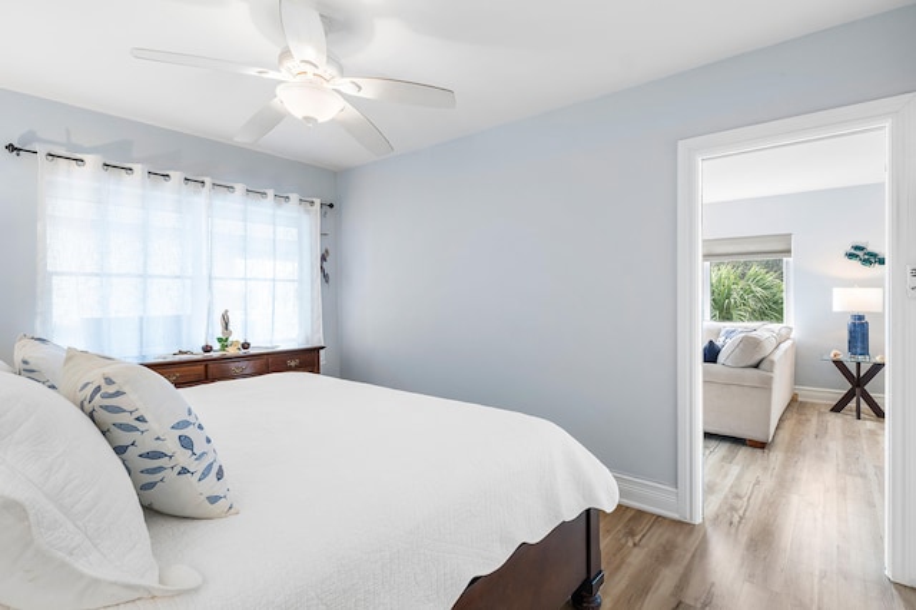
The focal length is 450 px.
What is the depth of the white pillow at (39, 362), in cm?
140.7
